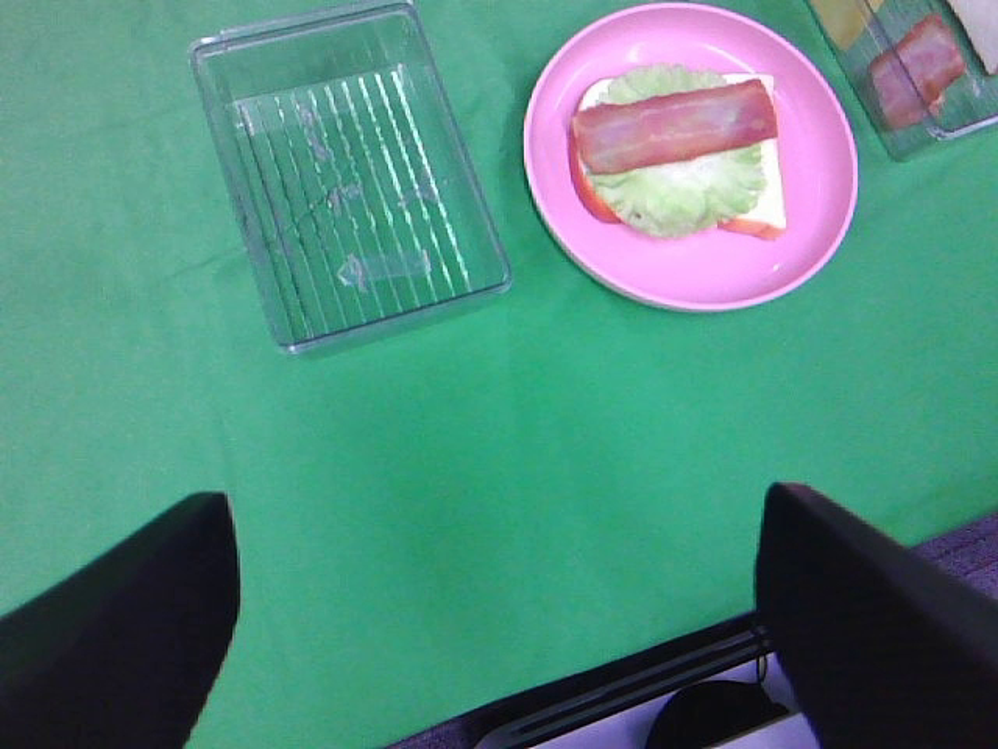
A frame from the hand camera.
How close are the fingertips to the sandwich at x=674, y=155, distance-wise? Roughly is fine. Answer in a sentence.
The sandwich at x=674, y=155 is located 16 in from the end effector's fingertips.

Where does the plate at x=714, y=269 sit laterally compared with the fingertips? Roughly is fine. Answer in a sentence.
To be in line with the plate at x=714, y=269, the fingertips should slide 6 in right.

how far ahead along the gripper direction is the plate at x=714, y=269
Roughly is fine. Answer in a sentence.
Only counting the approach direction, the plate at x=714, y=269 is forward of the fingertip plane by 14 in.

